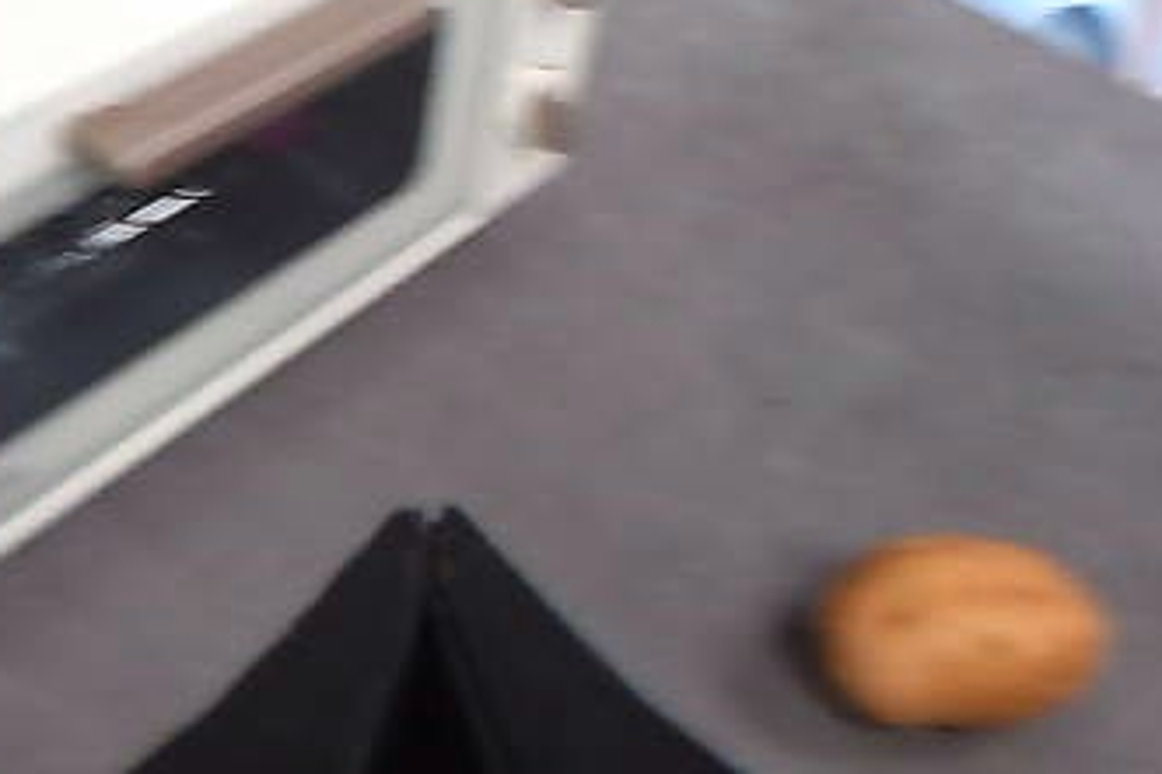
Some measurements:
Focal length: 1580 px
<question>How long is the potato near 964,632 at its longest point?</question>
<answer>3.9 inches end to end.</answer>
<question>Edge to edge, how wide is the potato near 964,632?</question>
<answer>Probably around 2.5 inches.</answer>
<question>Tell me which of the potato near 964,632 and the oven near 33,68 sits nearer to the lens.</question>
<answer>Should be the oven.</answer>
